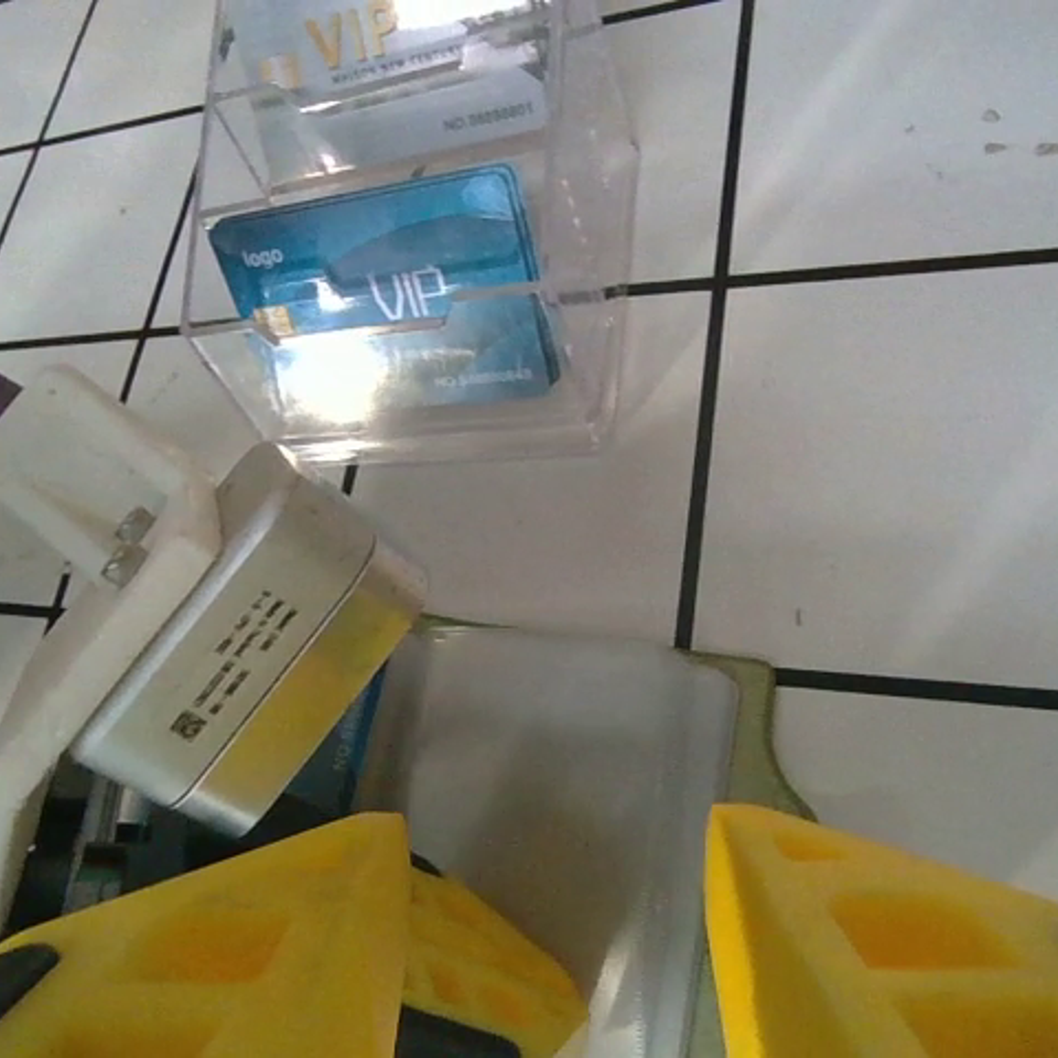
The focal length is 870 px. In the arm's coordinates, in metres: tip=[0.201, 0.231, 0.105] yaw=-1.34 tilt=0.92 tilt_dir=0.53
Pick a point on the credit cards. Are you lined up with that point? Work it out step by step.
Credit cards: at (393, 298)
Spot straight below the gripper: (729, 879)
Gap right in the image ≈ -0.061 m
Gap up in the image ≈ 0.134 m
Image right, in the arm's axes = (cos(yaw), sin(yaw)) = (cos(-1.34), sin(-1.34)) = (0.229, -0.973)
Image up, in the arm's axes = (-sin(yaw), cos(yaw)) = (0.973, 0.229)
Move = gap right × image right + gap up × image up = -0.061 × (0.229, -0.973) + 0.134 × (0.973, 0.229) = (0.116, 0.090) m
Goal = tip + move = (0.201, 0.231) + (0.116, 0.090) = (0.317, 0.321) m
Length of the move = √(0.116² + 0.090²) = 0.147 m
Lined up (within 0.02 m)? 0.147 ≥ 0.02, so no
